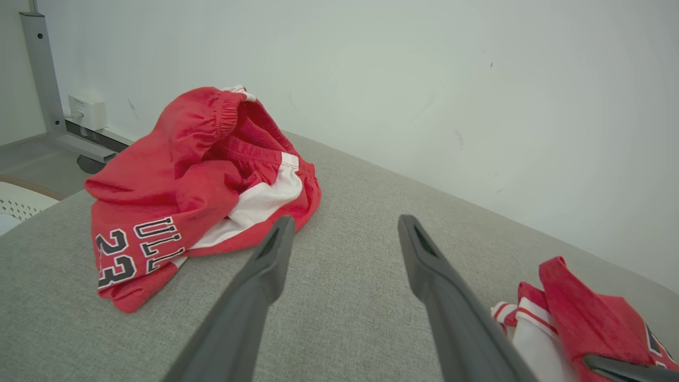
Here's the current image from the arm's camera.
**Question:** Any idea how wide the garment near (194, 191) is?
**Answer:** Best guess: 19.0 cm.

**Question:** How far off is the garment near (194, 191) from whoever took this picture?
**Answer:** That's 18.6 cm.

